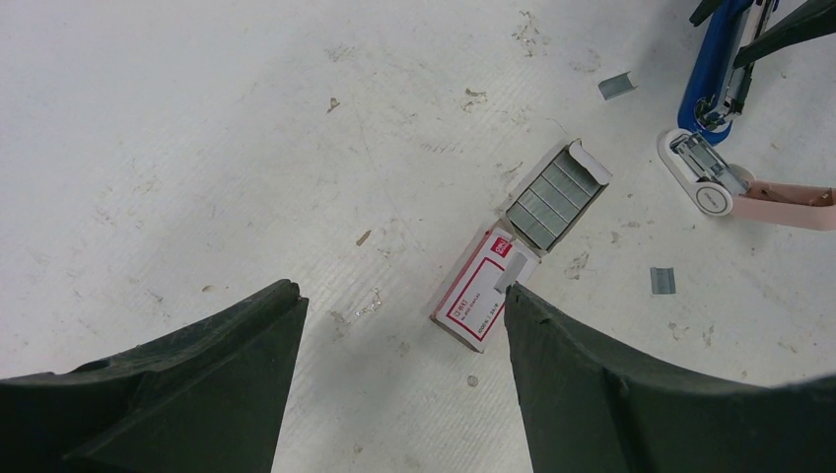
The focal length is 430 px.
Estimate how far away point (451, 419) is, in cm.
25.3
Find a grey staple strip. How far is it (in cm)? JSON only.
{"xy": [662, 285], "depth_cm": 28.4}
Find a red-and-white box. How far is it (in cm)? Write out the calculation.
Position in the image: (468, 309)
Edge pixels: (453, 334), (514, 239)
Apparent span = √((514 − 453)² + (334 − 239)²) = 113 px
True span ≈ 6.7 cm
Distance = focal length × true span ÷ apparent span = 430 × 6.7 ÷ 113 = 25.5 cm
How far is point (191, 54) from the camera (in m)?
0.278
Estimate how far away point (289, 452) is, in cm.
24.0
